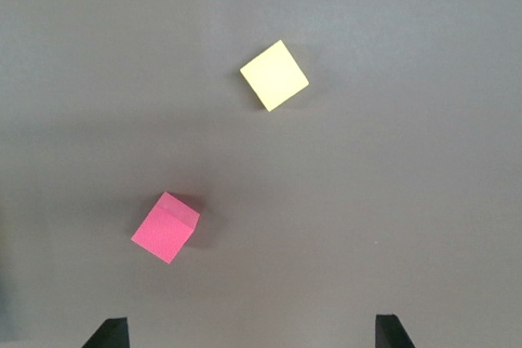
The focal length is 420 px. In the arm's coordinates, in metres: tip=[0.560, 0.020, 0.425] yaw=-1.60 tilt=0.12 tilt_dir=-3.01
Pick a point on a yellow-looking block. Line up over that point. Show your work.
Yellow-looking block: pixel (273, 75)
Going straight down, the gripper lands at: (263, 143)
Offset right in the image ≈ 0.015 m
Offset up in the image ≈ 0.093 m
Image right, in the arm's axes = (cos(yaw), sin(yaw)) = (cos(-1.60), sin(-1.60)) = (-0.029, -1.000)
Image up, in the arm's axes = (-sin(yaw), cos(yaw)) = (1.000, -0.029)
Move = offset right * image right + offset up * image up = 0.015 * (-0.029, -1.000) + 0.093 * (1.000, -0.029) = (0.093, -0.018) m
New position = tip + move = (0.560, 0.020) + (0.093, -0.018) = (0.653, 0.002) m
Distance to move = sqrt(0.093^2 + (-0.018)^2) = 0.095 m
Lined up before moving (within 0.02 m)? 0.095 >= 0.02, so no
